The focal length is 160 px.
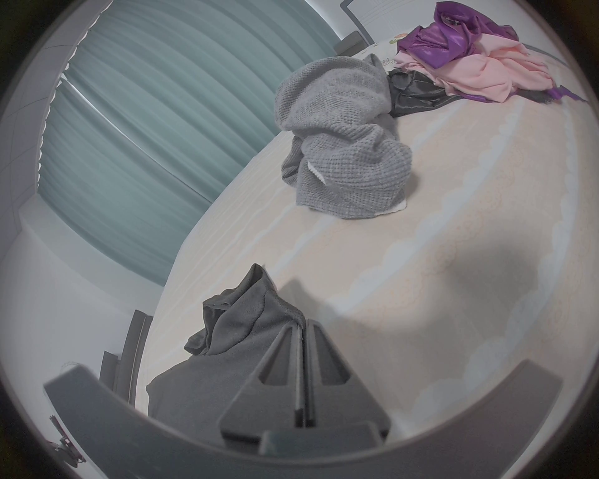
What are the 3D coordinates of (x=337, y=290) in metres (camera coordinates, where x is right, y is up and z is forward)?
(0.027, -0.036, 0.110)

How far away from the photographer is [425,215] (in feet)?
0.307

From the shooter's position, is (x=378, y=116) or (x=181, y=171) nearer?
(x=378, y=116)

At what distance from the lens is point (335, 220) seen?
0.149 meters

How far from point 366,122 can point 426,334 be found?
152 mm

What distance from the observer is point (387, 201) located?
0.102 meters

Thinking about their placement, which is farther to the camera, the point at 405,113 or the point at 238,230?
the point at 238,230

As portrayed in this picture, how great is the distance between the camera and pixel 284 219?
211mm

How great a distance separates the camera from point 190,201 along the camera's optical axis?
1.251 metres

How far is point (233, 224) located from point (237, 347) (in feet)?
0.940

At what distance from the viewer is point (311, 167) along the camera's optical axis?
6.62 inches

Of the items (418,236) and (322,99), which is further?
(322,99)

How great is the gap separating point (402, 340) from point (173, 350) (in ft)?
1.336

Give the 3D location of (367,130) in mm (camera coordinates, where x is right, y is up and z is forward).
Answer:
(47, 75, 93)

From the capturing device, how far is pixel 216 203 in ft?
2.813

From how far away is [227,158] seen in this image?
44.21 inches

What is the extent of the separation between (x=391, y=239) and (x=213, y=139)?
4.501 feet

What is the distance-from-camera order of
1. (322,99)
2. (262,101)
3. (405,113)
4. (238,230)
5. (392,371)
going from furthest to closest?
1. (262,101)
2. (238,230)
3. (405,113)
4. (322,99)
5. (392,371)

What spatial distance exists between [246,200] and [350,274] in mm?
360

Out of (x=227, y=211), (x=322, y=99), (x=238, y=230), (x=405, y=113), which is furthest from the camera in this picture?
(x=227, y=211)

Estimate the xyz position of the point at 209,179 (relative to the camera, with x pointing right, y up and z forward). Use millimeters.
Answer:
(-740, 499, 1186)

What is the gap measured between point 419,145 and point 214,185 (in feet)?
4.673

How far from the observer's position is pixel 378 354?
71mm
